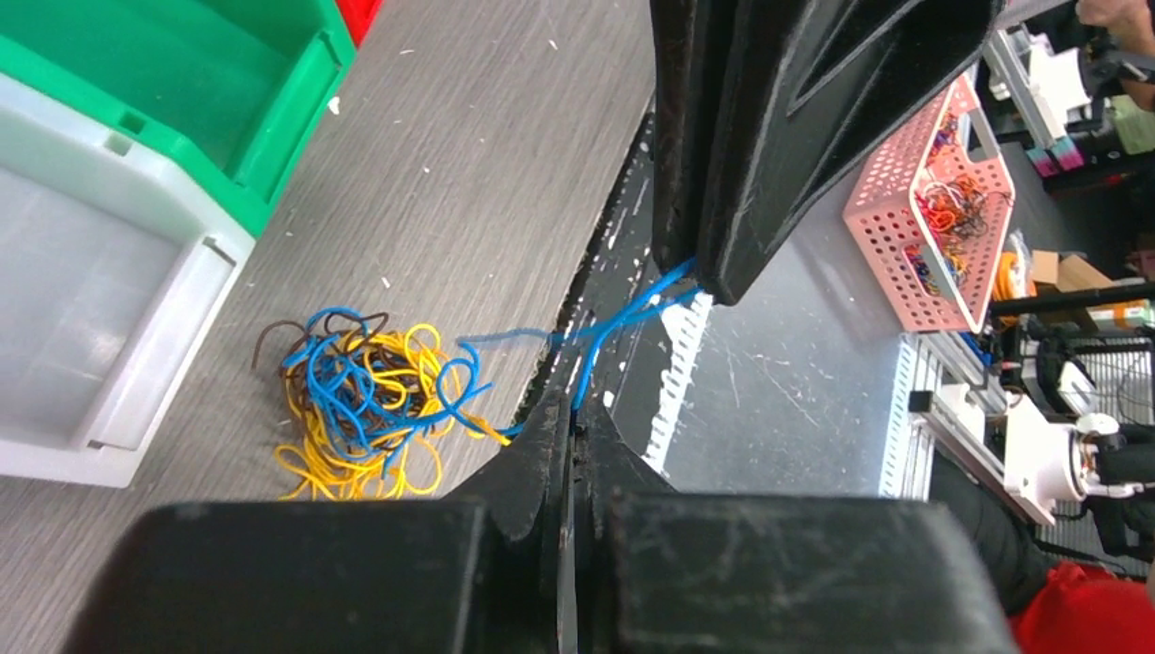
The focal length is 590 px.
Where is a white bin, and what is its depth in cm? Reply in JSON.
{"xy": [125, 251], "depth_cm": 27.1}
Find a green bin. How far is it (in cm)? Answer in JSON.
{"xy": [206, 75], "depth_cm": 29.9}
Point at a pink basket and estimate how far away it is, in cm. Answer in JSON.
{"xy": [888, 225], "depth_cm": 65.0}
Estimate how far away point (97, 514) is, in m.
0.257
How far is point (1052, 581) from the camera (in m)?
0.862
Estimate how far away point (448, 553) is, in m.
0.034
